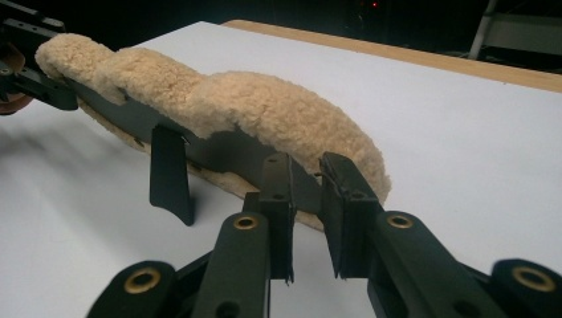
1. I want to know how far the spot at (139,235) is from the camera. Tell me briefly.
Looks like 8.8 in.
2. Estimate how far from the lens the fleece located at (265,105) is. Tell me briefly.
It's 5.0 in away.
3. The spot at (362,93) vs the spot at (47,186): is the first one nearer the camera?
no
4. How far from the camera would you say the spot at (56,45) is? Tell me briefly.
I'd estimate 8.4 in.
5. Pick the farther one: the spot at (533,150) or the spot at (381,104). Tell me briefly.
My answer is the spot at (381,104).
6. How far does the spot at (518,184) lie from the point of view of this shot? Tell me briefly.
I'd estimate 9.3 in.
7. Could you work out the distance between the spot at (56,45) and the fleece located at (265,105)? Tell me briefly.
It comes to 7.5 in.
8. What's the 3D distance the spot at (47,186) to the spot at (533,150)? Tell me briefly.
It's about 18.1 in.
